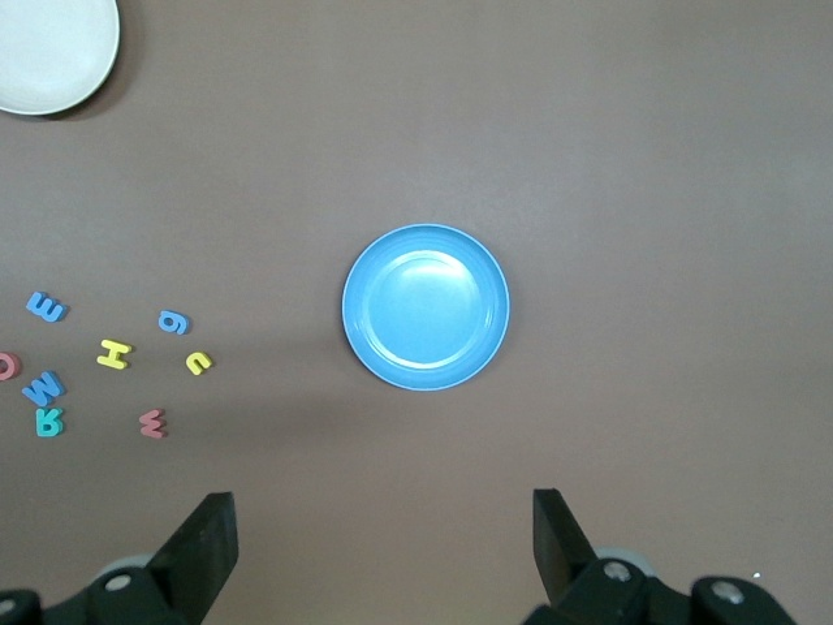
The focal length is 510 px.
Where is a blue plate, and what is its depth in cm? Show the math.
Location: (426, 293)
Opposite edges: (342, 307), (509, 307)
Size in the image = 509 - 342 = 167 px
Actual size ≈ 19.7 cm
Depth = focal length × actual size / size in the image = 510 × 19.7 / 167 = 60.2 cm
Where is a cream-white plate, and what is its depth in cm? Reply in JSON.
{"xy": [59, 44], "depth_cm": 55.8}
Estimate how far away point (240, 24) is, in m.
0.57
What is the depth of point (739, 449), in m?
0.66
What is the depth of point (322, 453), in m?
0.63
